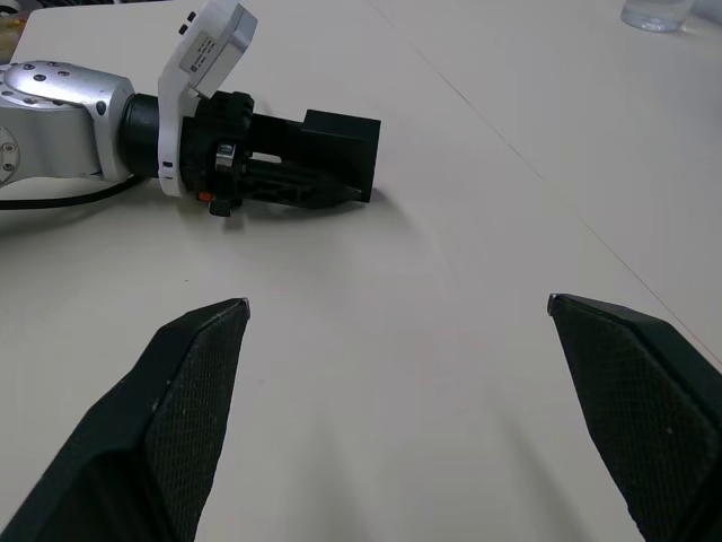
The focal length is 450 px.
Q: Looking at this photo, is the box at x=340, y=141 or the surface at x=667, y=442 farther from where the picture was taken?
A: The box at x=340, y=141.
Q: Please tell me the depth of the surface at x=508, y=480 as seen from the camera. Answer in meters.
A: ~0.174 meters.
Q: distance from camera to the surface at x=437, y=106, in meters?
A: ~0.398 meters.
